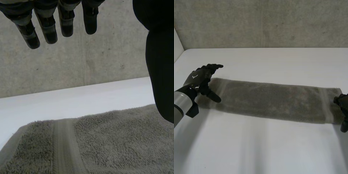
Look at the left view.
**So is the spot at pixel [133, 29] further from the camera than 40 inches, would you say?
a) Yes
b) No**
b

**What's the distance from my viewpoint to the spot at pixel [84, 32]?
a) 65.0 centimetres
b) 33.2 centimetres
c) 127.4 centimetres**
a

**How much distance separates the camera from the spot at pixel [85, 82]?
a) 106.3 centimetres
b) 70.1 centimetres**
b

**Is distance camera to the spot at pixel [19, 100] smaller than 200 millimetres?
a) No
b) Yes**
a

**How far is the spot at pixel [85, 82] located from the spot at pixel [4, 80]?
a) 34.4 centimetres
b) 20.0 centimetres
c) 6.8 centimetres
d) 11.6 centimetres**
a

